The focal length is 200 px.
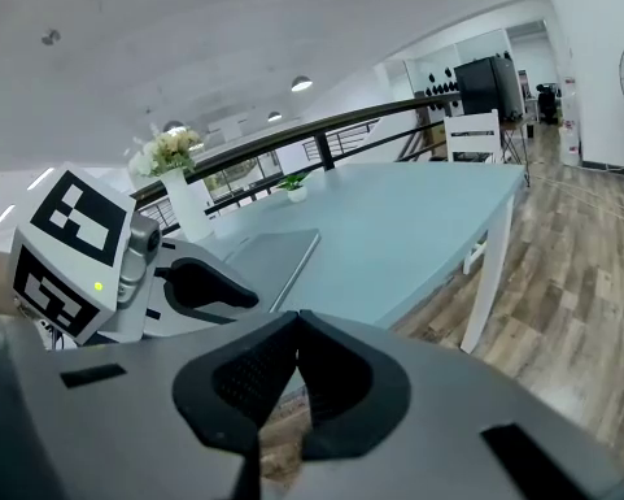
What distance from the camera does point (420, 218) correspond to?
0.303 meters

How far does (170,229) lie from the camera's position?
0.867 m

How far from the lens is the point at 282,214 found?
21.22 inches

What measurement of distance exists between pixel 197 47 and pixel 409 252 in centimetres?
462.2

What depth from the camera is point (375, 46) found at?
8.250ft

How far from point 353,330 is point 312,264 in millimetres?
207

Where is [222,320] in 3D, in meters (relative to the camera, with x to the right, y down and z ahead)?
(-0.075, 0.062, 0.158)

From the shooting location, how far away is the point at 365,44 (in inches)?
103.20

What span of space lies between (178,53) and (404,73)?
5188mm

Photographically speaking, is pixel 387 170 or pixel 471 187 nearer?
pixel 471 187

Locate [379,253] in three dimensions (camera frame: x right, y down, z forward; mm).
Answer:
(93, 7, 268)

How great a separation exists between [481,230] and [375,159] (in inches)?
123.88

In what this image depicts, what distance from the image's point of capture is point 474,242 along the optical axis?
234 millimetres

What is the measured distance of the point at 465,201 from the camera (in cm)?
29.7

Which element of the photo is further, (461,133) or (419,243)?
(461,133)

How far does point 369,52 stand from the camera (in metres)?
2.722

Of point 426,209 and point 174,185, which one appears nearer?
point 426,209

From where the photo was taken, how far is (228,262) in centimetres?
35.8

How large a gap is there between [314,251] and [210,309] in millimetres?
183

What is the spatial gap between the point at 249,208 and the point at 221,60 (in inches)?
172.25

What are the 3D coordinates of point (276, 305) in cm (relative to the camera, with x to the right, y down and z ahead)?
(-4.1, 6.6, 23.0)

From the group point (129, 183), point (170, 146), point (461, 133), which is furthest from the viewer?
point (129, 183)

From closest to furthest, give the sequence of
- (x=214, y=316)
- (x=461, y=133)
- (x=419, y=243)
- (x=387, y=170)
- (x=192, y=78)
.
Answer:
(x=214, y=316) < (x=419, y=243) < (x=387, y=170) < (x=461, y=133) < (x=192, y=78)
